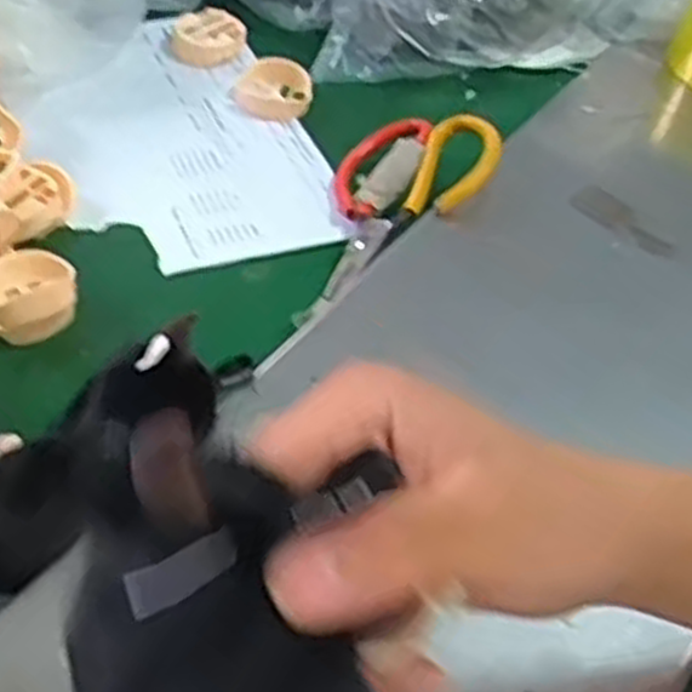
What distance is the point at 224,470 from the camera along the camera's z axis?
0.241m

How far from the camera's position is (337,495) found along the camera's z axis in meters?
0.229

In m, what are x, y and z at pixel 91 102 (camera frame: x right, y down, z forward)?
(-0.187, -0.179, 0.688)

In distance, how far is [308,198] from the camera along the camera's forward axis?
66.0 cm

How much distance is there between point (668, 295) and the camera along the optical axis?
605mm

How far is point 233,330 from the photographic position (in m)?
0.558

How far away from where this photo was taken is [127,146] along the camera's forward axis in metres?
0.667

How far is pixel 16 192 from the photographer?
1.958ft

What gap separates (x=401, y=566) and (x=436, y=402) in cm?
5.5

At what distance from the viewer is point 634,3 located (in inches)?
31.96

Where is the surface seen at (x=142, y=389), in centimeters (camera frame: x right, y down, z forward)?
(-9.5, 2.0, 43.9)

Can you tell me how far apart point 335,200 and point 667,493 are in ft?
1.295

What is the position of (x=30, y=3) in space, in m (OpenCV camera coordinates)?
(-0.230, -0.251, 0.678)

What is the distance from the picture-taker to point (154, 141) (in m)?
0.677

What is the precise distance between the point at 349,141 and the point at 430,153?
0.207 m
